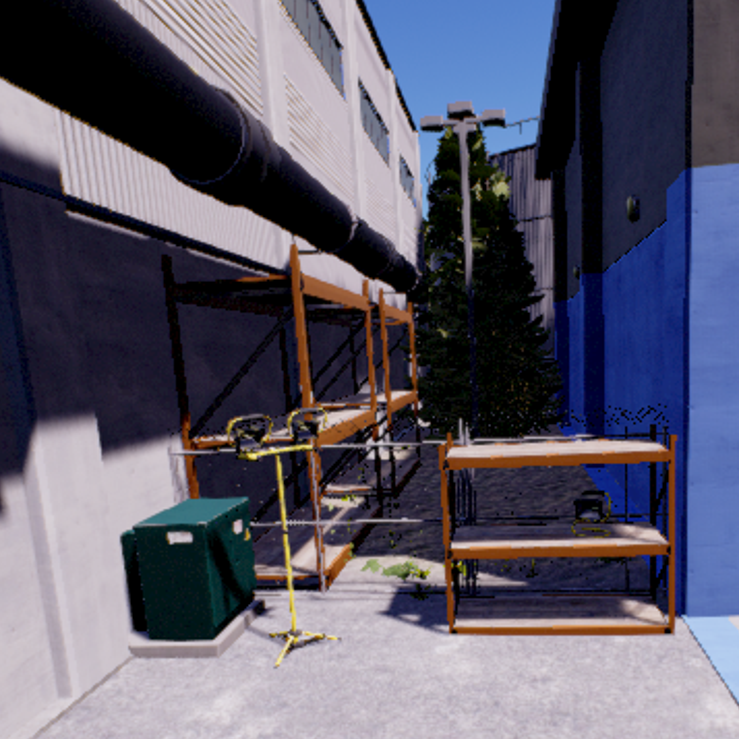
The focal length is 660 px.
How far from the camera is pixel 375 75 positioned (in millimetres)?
27523

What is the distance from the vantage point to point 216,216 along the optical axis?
38.1 feet

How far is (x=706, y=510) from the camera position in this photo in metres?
7.17

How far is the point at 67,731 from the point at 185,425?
4402mm

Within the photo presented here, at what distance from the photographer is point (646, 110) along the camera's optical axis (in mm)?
11542

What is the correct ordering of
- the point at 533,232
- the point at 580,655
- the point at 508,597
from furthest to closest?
the point at 533,232
the point at 508,597
the point at 580,655

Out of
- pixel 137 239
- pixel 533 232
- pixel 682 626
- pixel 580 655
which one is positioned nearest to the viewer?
pixel 580 655

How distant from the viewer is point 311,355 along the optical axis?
16258 mm

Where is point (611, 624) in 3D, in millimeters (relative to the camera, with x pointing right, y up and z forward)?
(2806, -2949, 7091)

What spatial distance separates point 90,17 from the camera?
5.73m

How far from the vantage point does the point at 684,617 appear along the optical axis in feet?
23.6

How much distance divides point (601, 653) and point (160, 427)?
6.27 metres

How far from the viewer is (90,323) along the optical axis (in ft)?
26.0

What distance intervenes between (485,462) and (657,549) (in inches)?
84.1

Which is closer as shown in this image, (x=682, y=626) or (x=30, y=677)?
(x=30, y=677)

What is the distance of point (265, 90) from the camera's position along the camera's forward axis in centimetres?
1432

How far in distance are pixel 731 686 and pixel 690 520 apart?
2.05m

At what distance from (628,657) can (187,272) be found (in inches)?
315

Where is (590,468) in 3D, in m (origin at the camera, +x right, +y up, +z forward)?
(5.92, -2.69, 16.96)

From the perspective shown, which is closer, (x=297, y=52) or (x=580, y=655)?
(x=580, y=655)

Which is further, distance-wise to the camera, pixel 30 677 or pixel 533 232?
pixel 533 232

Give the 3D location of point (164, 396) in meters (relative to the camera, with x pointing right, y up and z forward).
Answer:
(-2.75, -0.44, 9.35)

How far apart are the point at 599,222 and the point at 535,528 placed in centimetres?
1115
